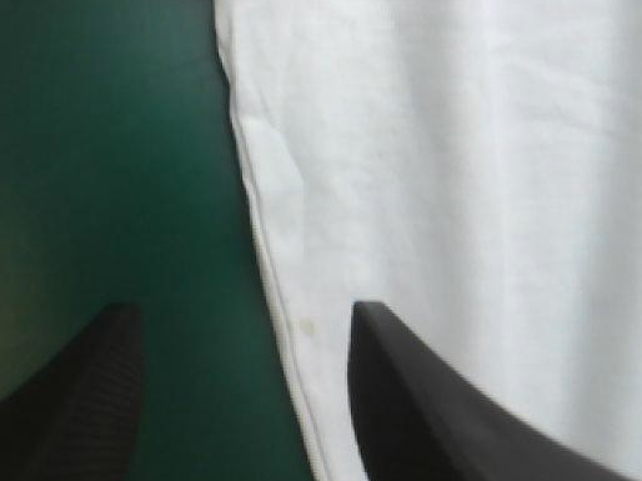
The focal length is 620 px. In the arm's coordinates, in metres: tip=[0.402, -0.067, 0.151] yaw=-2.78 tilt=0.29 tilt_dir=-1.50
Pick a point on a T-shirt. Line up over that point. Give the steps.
T-shirt: pixel (437, 73)
Going straight down, the gripper lands at: (231, 273)
Error right in the image: about 0.061 m
Error up in the image: about 0.057 m
Image right, in the arm's axes = (cos(yaw), sin(yaw)) = (cos(-2.78), sin(-2.78)) = (-0.935, -0.354)
Image up, in the arm's axes = (-sin(yaw), cos(yaw)) = (0.354, -0.935)
Move = error right * image right + error up * image up = 0.061 * (-0.935, -0.354) + 0.057 * (0.354, -0.935) = (-0.037, -0.075) m
Target = tip + move = (0.402, -0.067) + (-0.037, -0.075) = (0.365, -0.142) m
Distance to move = sqrt((-0.037)^2 + (-0.075)^2) = 0.084 m
Lined up already (within 0.02 m)? 0.084 >= 0.02, so no
